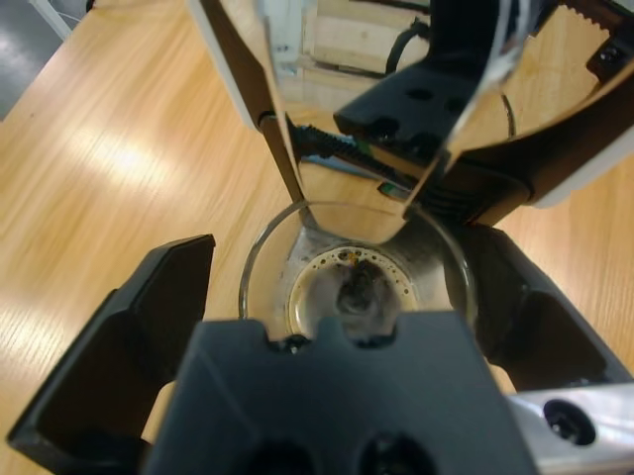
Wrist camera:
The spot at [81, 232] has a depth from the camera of 8.8 in.
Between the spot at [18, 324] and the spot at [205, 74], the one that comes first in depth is the spot at [18, 324].
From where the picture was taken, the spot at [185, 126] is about 9.7 in away.
